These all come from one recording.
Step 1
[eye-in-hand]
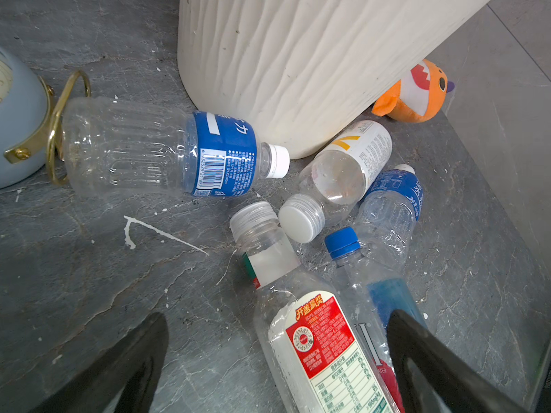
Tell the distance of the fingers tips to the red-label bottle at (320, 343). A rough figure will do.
roughly 69mm
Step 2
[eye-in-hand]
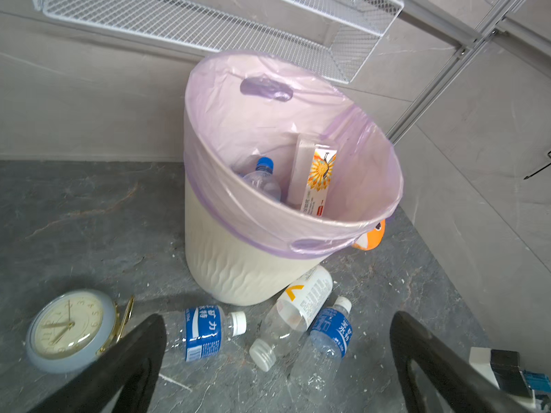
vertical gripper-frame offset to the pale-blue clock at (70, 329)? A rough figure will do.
down 175mm
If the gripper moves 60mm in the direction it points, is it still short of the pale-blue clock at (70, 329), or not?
yes
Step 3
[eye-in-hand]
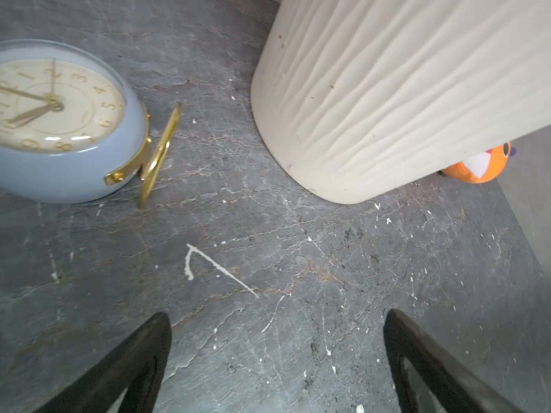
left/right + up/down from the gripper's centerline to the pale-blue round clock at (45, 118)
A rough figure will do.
left 125mm, up 67mm
